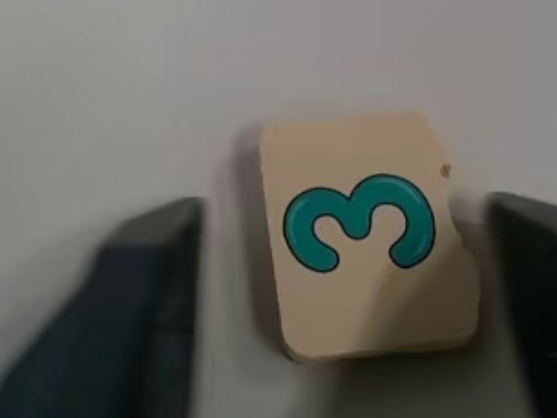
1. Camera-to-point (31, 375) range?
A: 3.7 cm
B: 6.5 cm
B
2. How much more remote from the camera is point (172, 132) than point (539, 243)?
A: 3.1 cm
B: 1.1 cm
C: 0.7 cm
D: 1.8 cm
A
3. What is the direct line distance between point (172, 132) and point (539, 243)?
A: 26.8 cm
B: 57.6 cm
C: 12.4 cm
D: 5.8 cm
D
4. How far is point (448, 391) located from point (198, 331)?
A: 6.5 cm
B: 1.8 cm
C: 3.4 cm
C
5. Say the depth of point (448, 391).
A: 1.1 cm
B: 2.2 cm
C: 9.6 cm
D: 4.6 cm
C
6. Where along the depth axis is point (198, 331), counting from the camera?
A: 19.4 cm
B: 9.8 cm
B
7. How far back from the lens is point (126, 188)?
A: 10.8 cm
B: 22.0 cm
A
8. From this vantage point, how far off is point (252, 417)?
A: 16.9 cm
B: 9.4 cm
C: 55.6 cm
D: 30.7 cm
B
